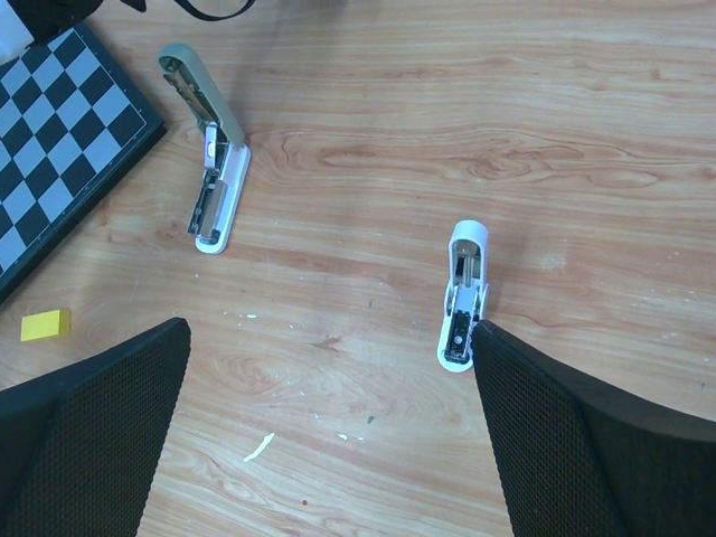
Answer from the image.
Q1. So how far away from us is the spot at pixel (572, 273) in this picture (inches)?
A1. Around 13.4 inches.

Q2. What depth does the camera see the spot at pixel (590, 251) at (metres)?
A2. Depth: 0.340 metres.

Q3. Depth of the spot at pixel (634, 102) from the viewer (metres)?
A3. Depth: 0.352 metres.

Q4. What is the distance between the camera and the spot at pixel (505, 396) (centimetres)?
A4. I'd estimate 11.8 centimetres.

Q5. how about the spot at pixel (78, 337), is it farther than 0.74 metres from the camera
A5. No.

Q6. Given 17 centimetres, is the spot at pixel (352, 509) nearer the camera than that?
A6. No.

